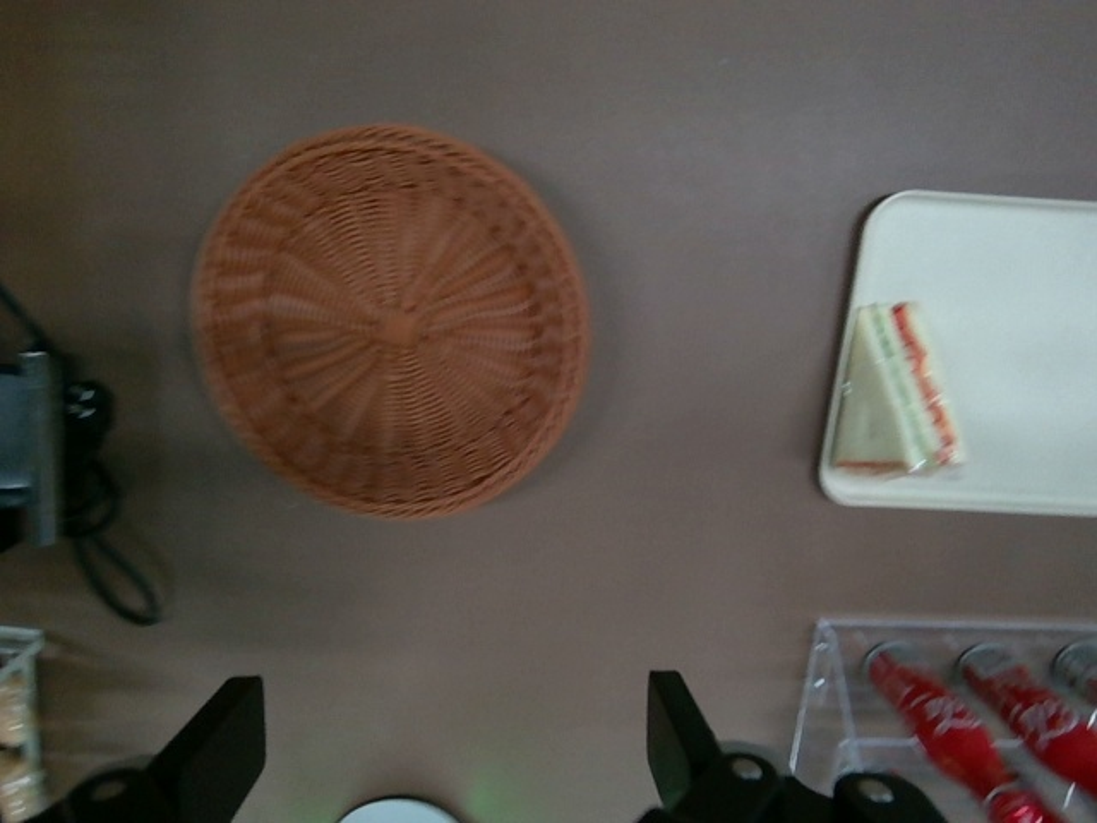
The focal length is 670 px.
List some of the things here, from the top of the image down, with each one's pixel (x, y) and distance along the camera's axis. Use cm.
white tray: [1005, 287]; 54.2 cm
brown wicker basket: [389, 318]; 53.4 cm
red cola bottle: [1046, 724]; 55.2 cm
clear plastic bin: [844, 726]; 66.3 cm
red cola bottle: [955, 739]; 52.3 cm

